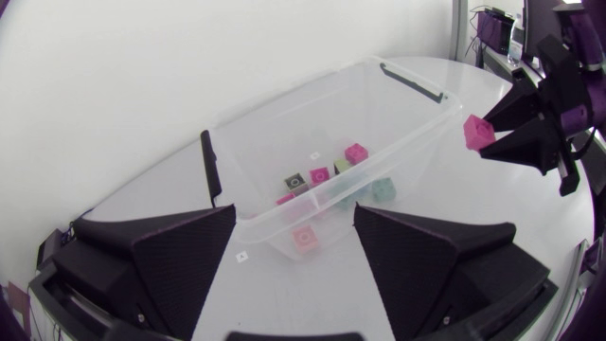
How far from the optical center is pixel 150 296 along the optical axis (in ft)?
0.125

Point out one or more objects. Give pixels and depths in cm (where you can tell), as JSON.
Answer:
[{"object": "container", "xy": [283, 99], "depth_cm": 60.4}, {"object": "bricks", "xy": [322, 175]}]

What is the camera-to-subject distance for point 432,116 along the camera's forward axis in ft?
0.810

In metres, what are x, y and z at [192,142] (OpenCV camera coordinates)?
(-0.285, -0.034, 0.557)

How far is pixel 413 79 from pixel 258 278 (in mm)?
359

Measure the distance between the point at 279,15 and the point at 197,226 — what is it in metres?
0.571

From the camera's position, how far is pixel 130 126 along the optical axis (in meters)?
0.434

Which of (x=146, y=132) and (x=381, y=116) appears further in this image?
(x=146, y=132)

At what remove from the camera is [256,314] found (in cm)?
23.4

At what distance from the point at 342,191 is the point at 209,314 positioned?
0.913 ft

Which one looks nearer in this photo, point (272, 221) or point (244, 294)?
point (272, 221)

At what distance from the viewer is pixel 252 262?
11.50 inches

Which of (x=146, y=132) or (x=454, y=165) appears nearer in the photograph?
(x=454, y=165)

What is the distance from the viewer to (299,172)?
37.7cm

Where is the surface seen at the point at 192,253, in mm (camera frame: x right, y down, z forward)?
(-35, 34, 62)

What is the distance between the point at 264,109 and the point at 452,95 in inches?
18.76

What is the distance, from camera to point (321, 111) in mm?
322

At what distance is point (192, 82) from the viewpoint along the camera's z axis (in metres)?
0.474
